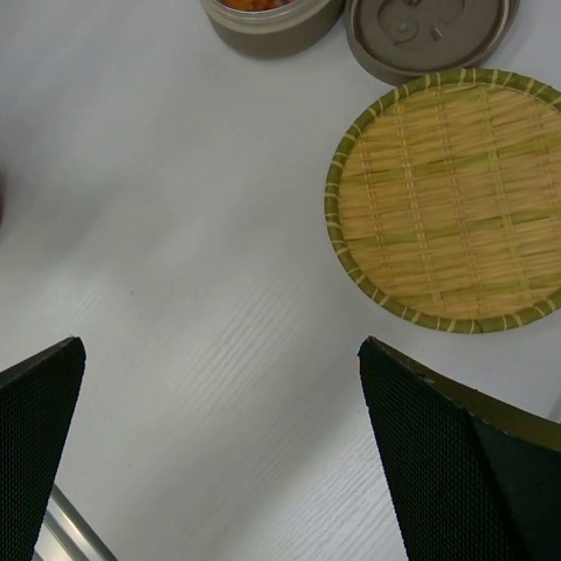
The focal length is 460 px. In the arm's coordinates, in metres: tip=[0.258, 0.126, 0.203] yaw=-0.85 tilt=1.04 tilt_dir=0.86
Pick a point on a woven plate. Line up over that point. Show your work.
Woven plate: at (465, 181)
Spot straight below the gripper: (281, 351)
Offset right in the image: about 0.128 m
Offset up in the image: about 0.115 m
Image right, in the arm's axes = (cos(yaw), sin(yaw)) = (cos(-0.85), sin(-0.85)) = (0.660, -0.751)
Image up, in the arm's axes = (-sin(yaw), cos(yaw)) = (0.751, 0.660)
Move = offset right * image right + offset up * image up = 0.128 * (0.660, -0.751) + 0.115 * (0.751, 0.660) = (0.171, -0.020) m
Target = tip + move = (0.258, 0.126) + (0.171, -0.020) = (0.429, 0.106) m
Length of the move = sqrt(0.171^2 + (-0.020)^2) = 0.172 m
Lined up before the move (within 0.02 m)? 0.172 >= 0.02, so no
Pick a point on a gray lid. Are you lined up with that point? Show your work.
Gray lid: at (402, 40)
Spot straight below the gripper: (281, 351)
Offset right in the image: about 0.094 m
Offset up in the image: about 0.228 m
Image right, in the arm's axes = (cos(yaw), sin(yaw)) = (cos(-0.85), sin(-0.85)) = (0.660, -0.751)
Image up, in the arm's axes = (-sin(yaw), cos(yaw)) = (0.751, 0.660)
Move = offset right * image right + offset up * image up = 0.094 * (0.660, -0.751) + 0.228 * (0.751, 0.660) = (0.233, 0.080) m
Target = tip + move = (0.258, 0.126) + (0.233, 0.080) = (0.491, 0.206) m
Length of the move = sqrt(0.233^2 + 0.080^2) = 0.246 m
Lined up (within 0.02 m)? 0.246 >= 0.02, so no
